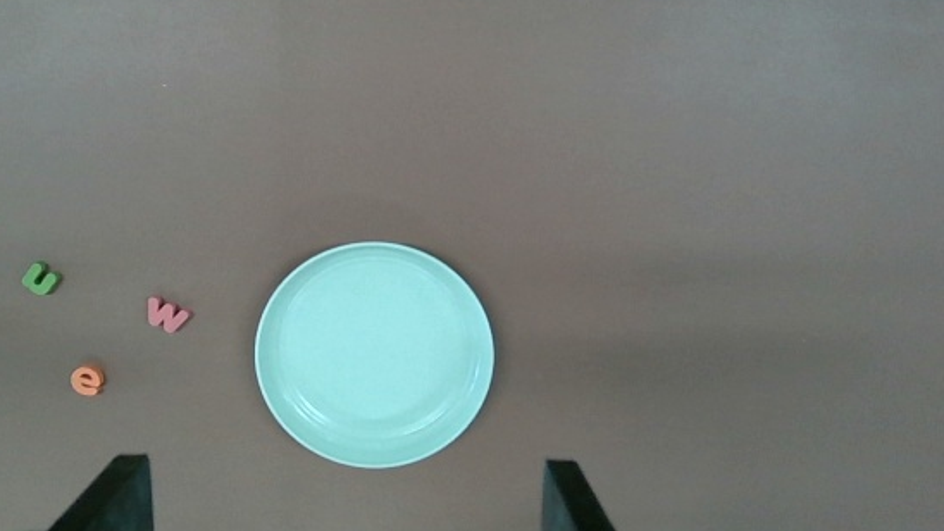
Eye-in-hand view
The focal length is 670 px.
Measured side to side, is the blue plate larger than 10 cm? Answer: yes
